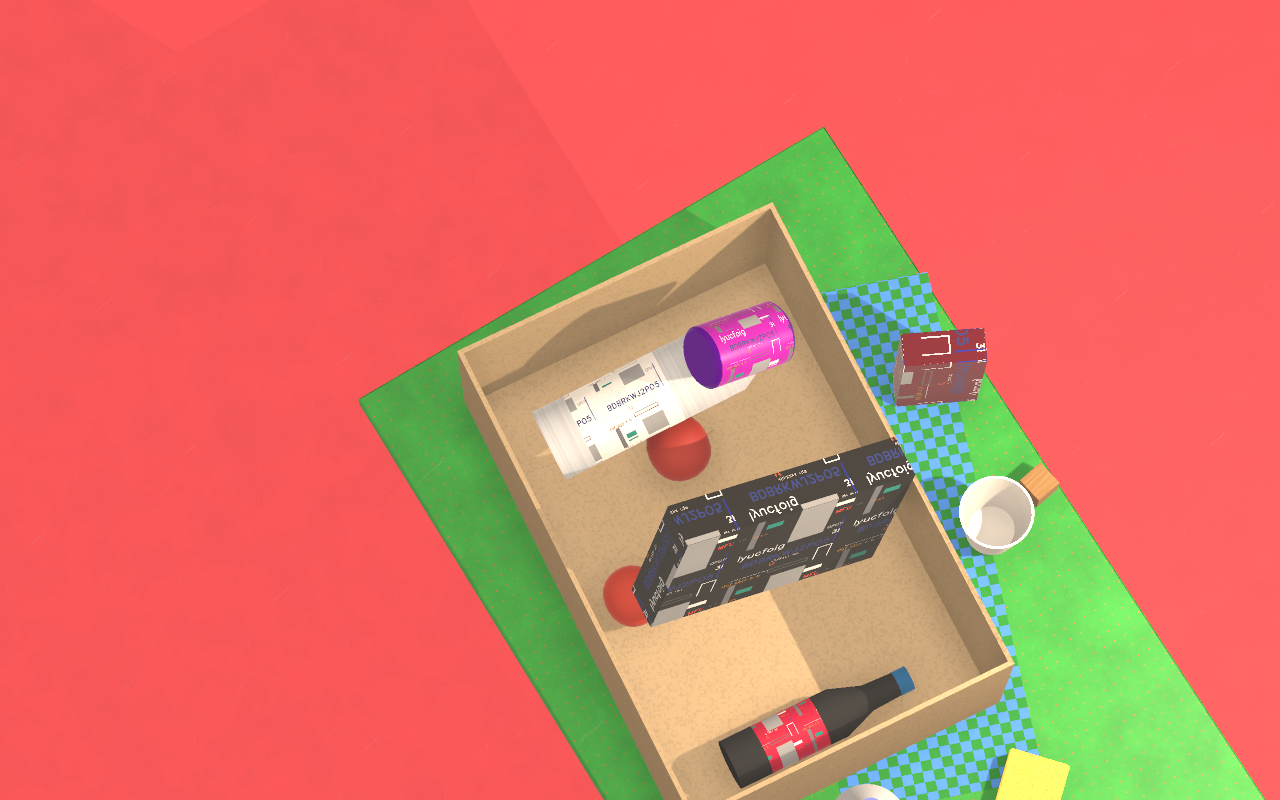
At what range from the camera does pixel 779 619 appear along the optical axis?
522.8cm

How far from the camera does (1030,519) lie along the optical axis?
16.981ft

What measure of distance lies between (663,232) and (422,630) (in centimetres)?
79.9

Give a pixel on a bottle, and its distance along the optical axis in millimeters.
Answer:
[807, 727], 5134 millimeters

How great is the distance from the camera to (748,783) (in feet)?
16.868

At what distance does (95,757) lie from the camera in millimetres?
5847

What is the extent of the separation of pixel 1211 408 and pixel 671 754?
1.137 m

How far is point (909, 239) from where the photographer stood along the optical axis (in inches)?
237.40

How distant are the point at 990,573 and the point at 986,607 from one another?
0.041 metres

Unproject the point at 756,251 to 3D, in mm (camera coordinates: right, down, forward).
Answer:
(137, -174, 5274)

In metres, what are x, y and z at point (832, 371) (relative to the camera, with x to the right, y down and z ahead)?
(0.224, -0.033, 5.234)

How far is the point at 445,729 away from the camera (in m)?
5.857

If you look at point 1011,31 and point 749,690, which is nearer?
point 749,690

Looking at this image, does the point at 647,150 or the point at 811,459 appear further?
the point at 647,150

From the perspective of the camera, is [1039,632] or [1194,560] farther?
[1194,560]

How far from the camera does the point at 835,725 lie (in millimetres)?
5140

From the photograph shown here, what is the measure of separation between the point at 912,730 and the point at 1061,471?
3.062ft

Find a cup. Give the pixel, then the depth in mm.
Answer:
(996,514), 5260 mm

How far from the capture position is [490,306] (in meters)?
6.006
